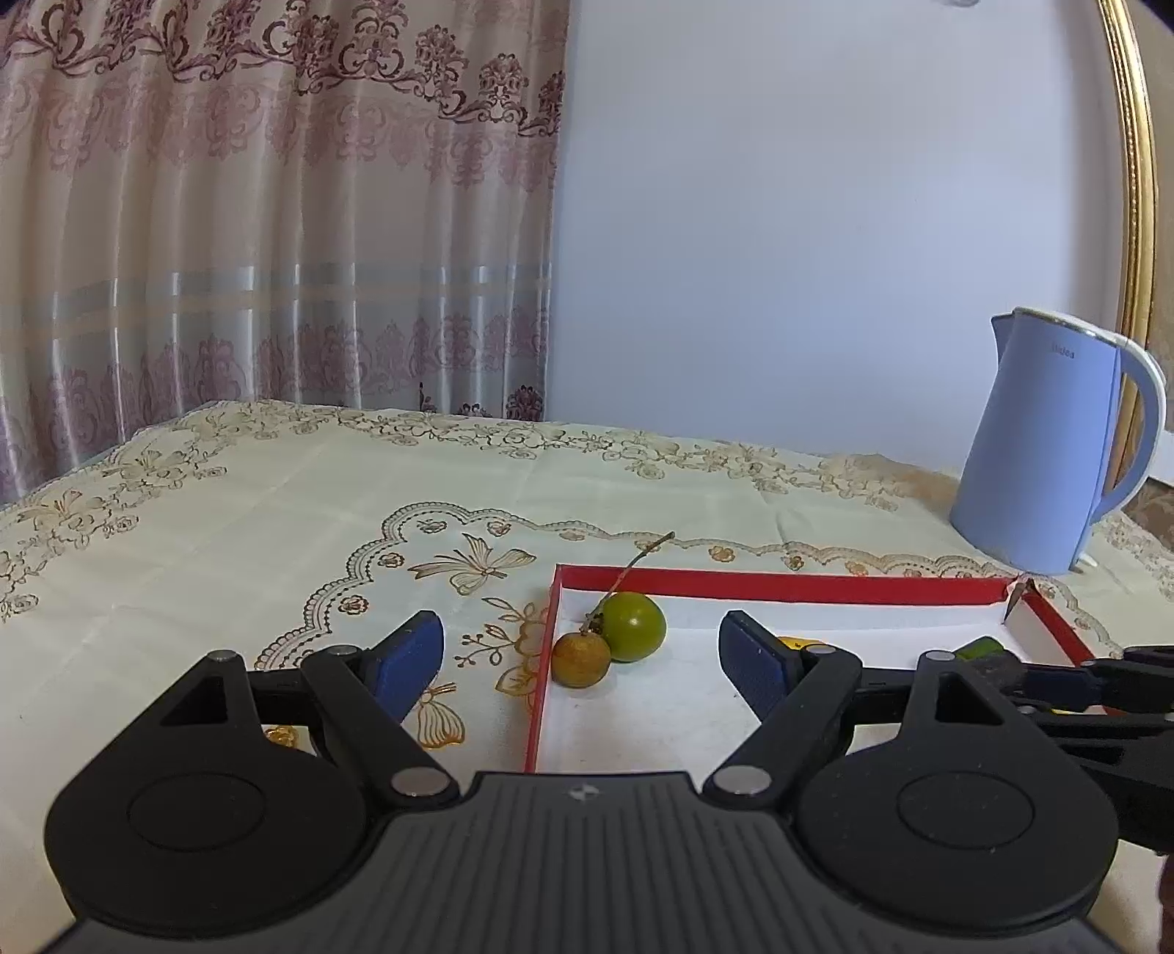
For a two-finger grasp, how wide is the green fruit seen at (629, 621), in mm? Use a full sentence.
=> The green fruit seen at (629, 621) has a width of 31 mm.
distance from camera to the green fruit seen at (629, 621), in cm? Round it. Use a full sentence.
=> From the viewpoint of this photo, the green fruit seen at (629, 621) is 25 cm away.
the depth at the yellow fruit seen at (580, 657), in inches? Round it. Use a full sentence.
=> The yellow fruit seen at (580, 657) lies at roughly 9 in from the camera.
